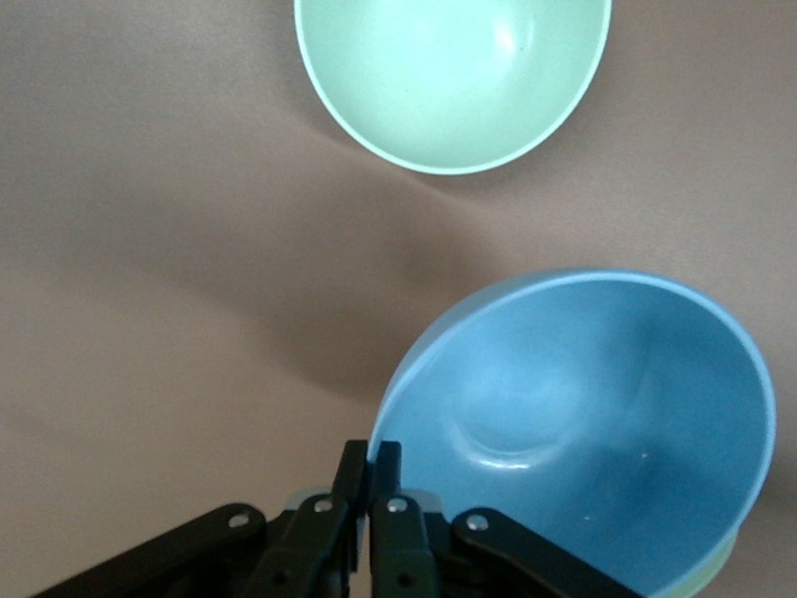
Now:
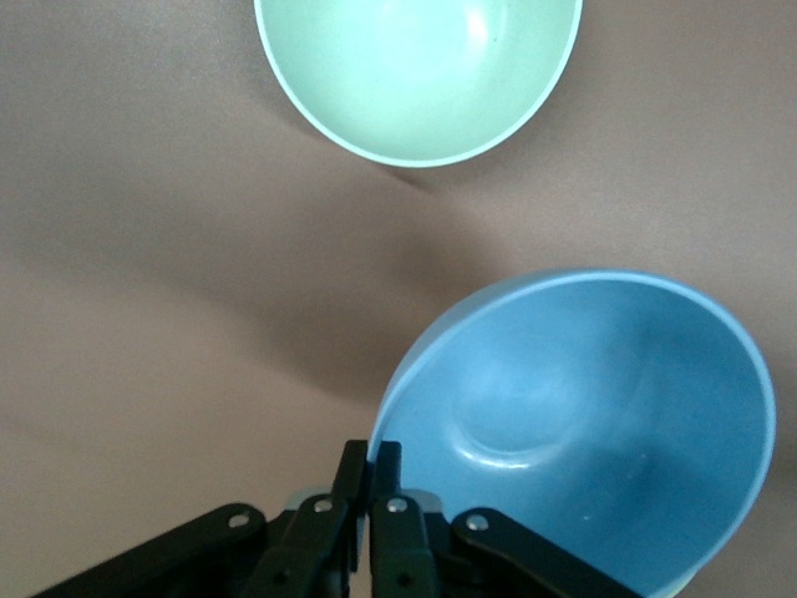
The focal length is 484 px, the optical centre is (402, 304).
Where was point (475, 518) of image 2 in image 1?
on the gripper
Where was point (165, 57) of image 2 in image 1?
[201, 71]
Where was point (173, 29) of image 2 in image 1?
[210, 44]
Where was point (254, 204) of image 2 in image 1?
[287, 211]
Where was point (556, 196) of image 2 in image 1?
[580, 199]
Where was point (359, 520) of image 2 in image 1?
on the gripper
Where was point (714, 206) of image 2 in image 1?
[736, 207]
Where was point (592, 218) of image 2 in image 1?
[615, 220]
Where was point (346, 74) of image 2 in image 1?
[377, 84]
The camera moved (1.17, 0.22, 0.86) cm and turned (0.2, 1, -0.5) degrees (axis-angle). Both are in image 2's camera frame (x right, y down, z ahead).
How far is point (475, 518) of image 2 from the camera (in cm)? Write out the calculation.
Same point in image 1: it moves with the camera, so can't triangulate
Estimated depth ≈ 11.1 cm
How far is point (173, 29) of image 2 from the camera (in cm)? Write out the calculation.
Same point in image 1: (210, 44)
Lens distortion: small
Without the rotation = (210, 44) rotated by (-0.2, -1, 0.5) degrees = (203, 43)
Parallax in x = 203 - 173 = 30 px
Pixels from centre = 203 - 402 = -199 px
Depth = (focal length × move right - pixels from centre × move ahead) / parallax = (484 × 1.17 - (-199) × 0.86) / 30 = (566.28 - (-171.14)) / 30 = 737.42 / 30 = 24.6 cm
